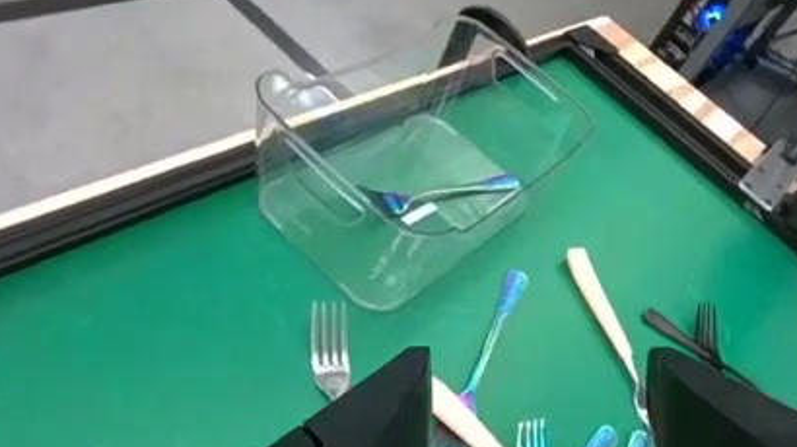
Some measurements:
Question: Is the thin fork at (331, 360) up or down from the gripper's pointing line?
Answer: down

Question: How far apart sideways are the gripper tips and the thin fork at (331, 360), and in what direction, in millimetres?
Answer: 113 millimetres to the left

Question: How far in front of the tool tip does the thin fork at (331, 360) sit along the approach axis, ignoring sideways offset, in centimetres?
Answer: roughly 28.0 centimetres

